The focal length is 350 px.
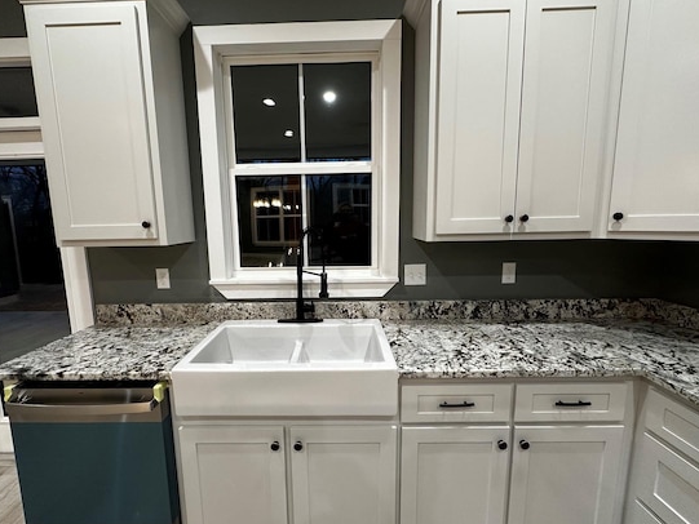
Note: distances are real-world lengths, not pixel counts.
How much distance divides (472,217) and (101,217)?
1658mm

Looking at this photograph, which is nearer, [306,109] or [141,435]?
[141,435]

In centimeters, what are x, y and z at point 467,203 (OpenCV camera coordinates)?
(51, -26, 158)

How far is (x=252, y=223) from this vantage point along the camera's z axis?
78.8 inches

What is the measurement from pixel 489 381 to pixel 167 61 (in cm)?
197

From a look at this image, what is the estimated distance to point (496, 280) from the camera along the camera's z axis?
1964 mm

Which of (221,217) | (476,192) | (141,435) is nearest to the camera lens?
(141,435)

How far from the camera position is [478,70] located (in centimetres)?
149

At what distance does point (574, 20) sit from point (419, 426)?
1.73 meters

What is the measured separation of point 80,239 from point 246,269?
0.80 meters

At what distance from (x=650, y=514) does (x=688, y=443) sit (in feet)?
1.17

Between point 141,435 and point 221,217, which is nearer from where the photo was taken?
point 141,435

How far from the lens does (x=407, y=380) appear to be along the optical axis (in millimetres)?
1338

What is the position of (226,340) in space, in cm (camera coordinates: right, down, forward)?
(-64, 41, 178)

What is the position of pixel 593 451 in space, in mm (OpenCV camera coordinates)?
(945, 738, 1404)

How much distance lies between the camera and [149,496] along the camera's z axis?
1336 millimetres

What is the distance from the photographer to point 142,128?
148 centimetres

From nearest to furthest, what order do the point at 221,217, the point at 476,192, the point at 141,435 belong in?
the point at 141,435 < the point at 476,192 < the point at 221,217

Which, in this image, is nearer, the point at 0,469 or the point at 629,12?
the point at 629,12

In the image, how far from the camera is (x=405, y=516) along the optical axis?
1.44 metres

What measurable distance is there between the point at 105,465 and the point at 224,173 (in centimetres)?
142

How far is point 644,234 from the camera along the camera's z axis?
153 cm

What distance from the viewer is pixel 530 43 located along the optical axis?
1.47 meters
